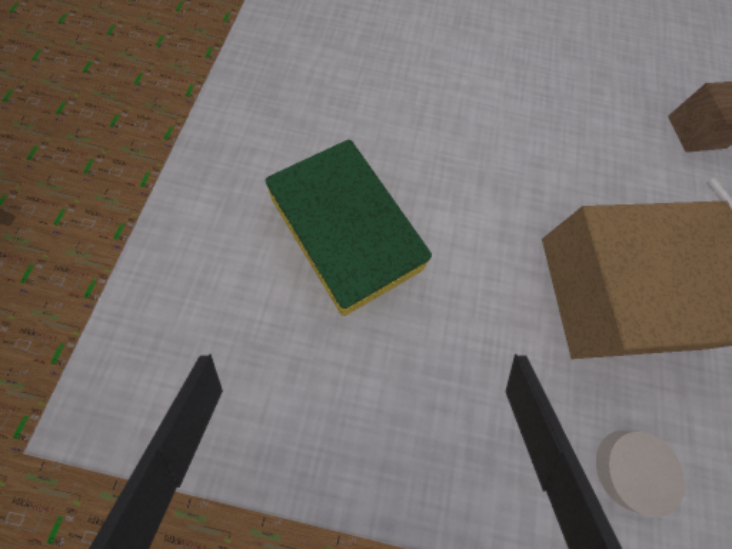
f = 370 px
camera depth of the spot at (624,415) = 22 cm
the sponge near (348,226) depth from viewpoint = 22 cm
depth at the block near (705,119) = 27 cm
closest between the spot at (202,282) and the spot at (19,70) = The spot at (202,282)
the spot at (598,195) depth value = 27 cm
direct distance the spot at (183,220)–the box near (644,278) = 27 cm
